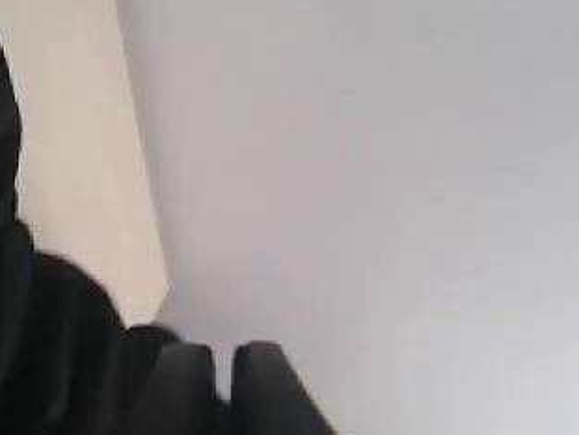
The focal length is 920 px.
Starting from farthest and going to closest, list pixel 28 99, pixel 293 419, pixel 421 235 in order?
pixel 421 235, pixel 28 99, pixel 293 419

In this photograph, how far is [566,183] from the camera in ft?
2.028

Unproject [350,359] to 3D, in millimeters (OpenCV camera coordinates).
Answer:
(50, 117, 771)

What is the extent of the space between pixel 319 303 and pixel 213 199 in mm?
122

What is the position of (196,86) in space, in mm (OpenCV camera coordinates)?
(-67, -95, 658)

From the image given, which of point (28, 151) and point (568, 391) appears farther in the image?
point (568, 391)

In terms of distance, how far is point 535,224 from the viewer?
0.643 m

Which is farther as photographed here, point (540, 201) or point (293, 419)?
point (540, 201)

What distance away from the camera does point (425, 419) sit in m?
0.785

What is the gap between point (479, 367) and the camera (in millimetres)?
734

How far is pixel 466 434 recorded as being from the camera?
78.1cm

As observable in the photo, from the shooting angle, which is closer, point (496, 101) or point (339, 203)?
point (496, 101)

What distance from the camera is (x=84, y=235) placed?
0.621m

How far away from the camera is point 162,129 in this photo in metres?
0.691

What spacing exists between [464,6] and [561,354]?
28.1cm

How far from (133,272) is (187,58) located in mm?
177

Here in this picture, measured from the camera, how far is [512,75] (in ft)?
1.916

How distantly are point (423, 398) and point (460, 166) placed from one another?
0.229 metres

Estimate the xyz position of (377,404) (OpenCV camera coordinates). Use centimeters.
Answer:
(7.2, 15.6, 79.2)

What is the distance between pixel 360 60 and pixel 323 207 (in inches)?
5.02

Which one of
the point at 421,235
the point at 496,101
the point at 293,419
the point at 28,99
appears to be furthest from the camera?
the point at 421,235

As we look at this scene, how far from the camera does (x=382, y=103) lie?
24.49 inches

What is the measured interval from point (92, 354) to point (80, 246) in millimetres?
235
